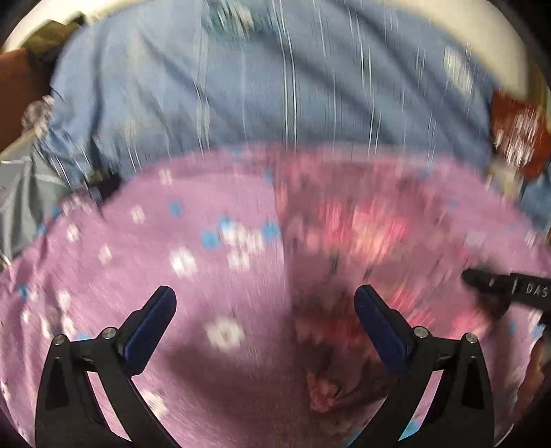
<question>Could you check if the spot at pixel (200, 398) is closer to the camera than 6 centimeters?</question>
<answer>No</answer>
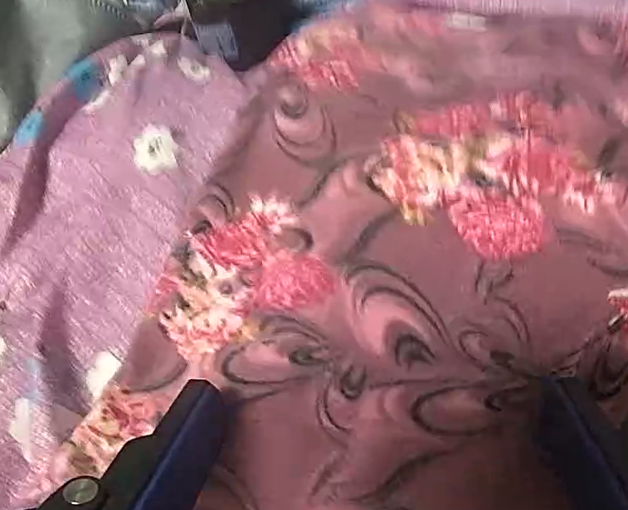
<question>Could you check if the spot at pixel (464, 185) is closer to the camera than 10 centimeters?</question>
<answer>No</answer>
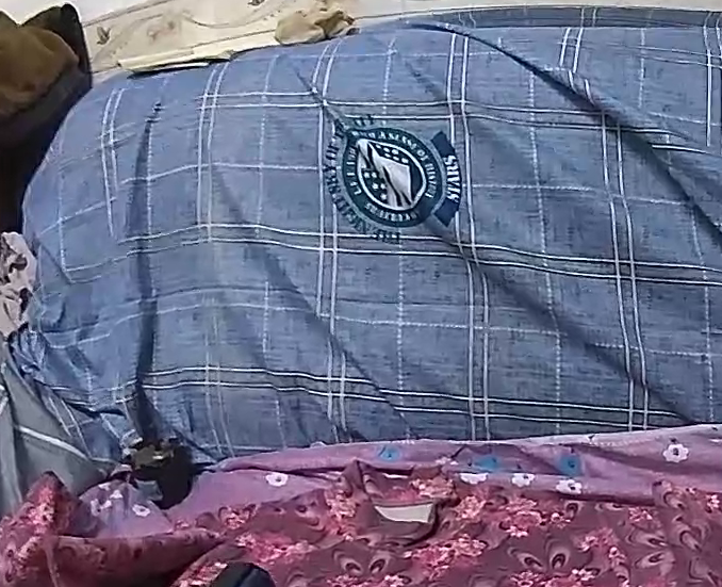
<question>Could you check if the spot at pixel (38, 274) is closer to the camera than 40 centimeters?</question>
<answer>No</answer>
